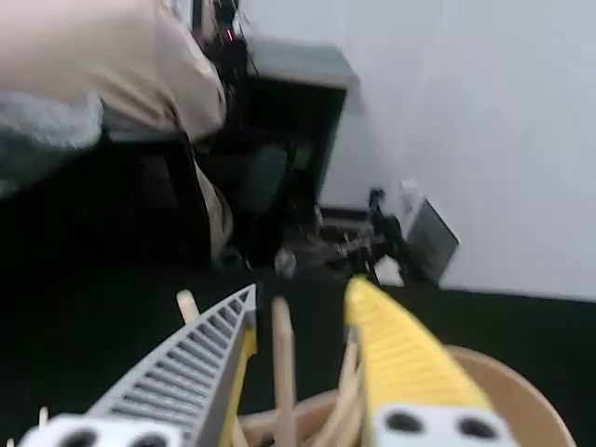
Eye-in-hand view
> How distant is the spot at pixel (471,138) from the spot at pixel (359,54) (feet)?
1.7 feet
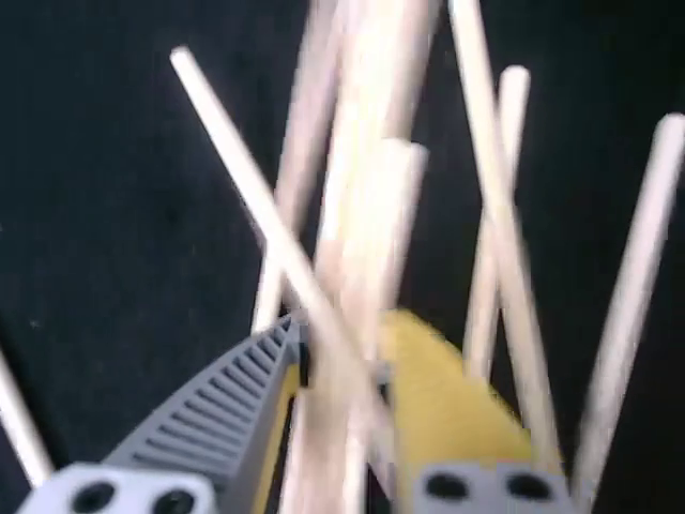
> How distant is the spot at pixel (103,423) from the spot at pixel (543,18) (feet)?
0.4 feet
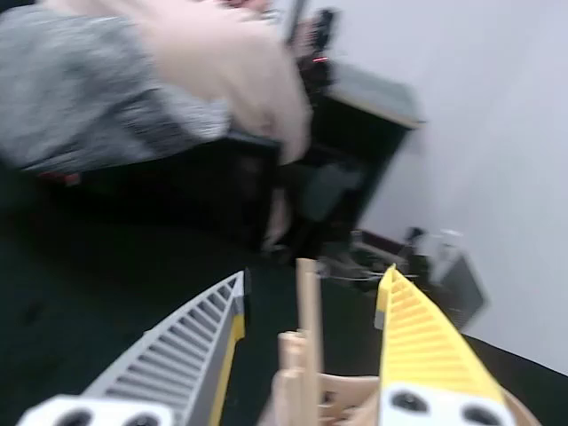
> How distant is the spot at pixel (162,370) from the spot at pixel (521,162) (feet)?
4.6 feet
